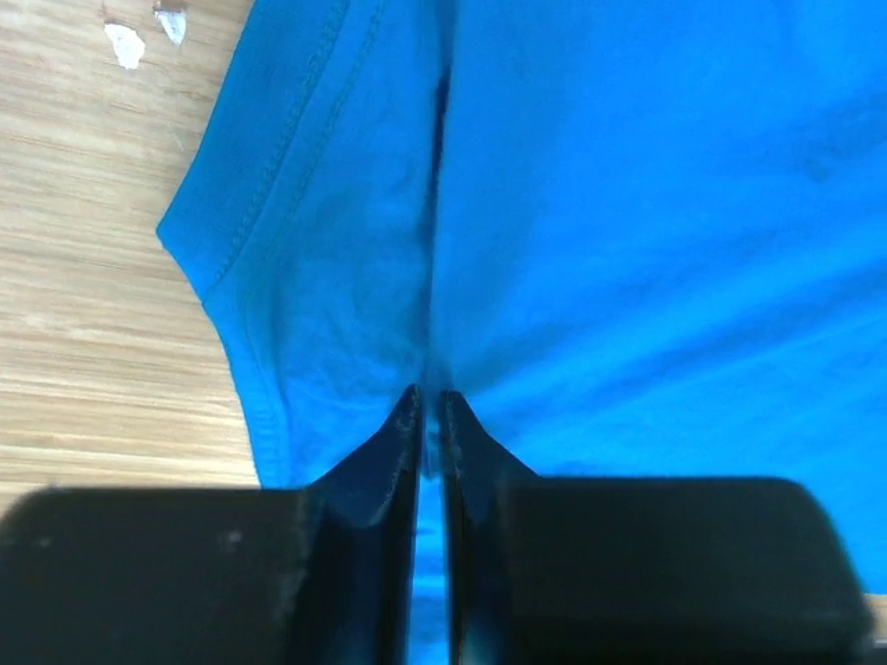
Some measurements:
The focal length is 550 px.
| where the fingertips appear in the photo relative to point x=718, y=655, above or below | Above. |
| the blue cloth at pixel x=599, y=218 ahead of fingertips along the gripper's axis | 30 mm. |
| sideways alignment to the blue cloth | Right 43 mm. |
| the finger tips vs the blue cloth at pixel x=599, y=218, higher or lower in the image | Lower. |
